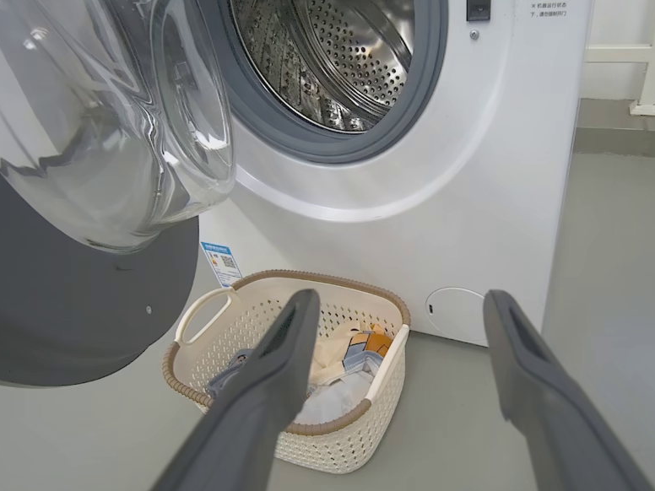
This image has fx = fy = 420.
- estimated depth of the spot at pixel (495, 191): 415 millimeters
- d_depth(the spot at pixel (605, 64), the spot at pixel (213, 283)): 172 millimeters
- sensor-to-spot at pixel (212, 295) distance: 577 millimeters
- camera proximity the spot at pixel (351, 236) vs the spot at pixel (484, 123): the spot at pixel (484, 123)
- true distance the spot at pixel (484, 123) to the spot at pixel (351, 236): 237 millimeters
